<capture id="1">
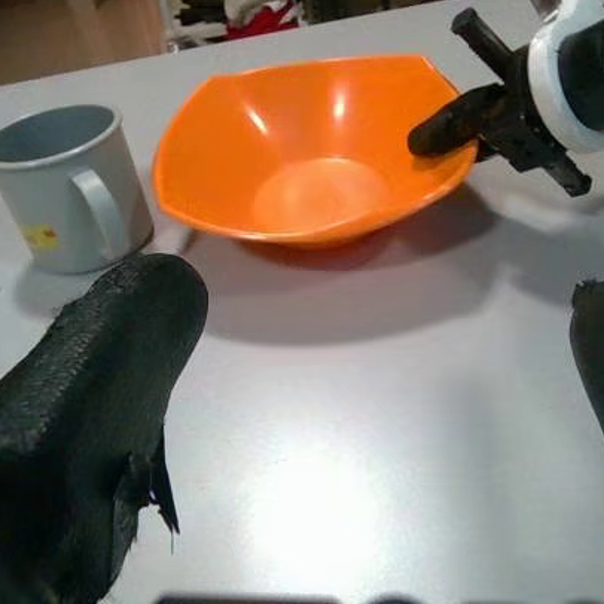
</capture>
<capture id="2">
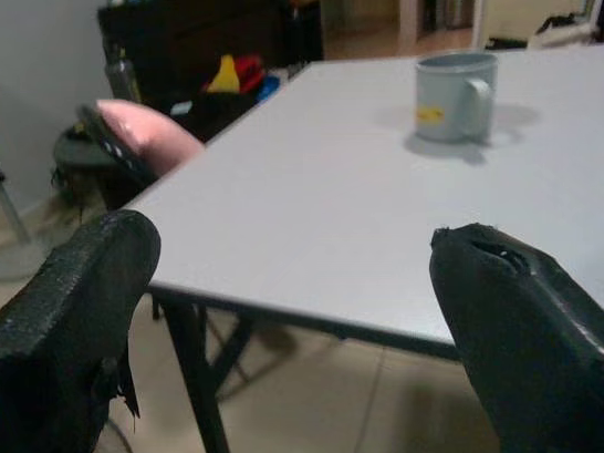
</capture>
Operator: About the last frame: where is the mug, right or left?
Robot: Right
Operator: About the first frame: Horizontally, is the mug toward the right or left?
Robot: Left
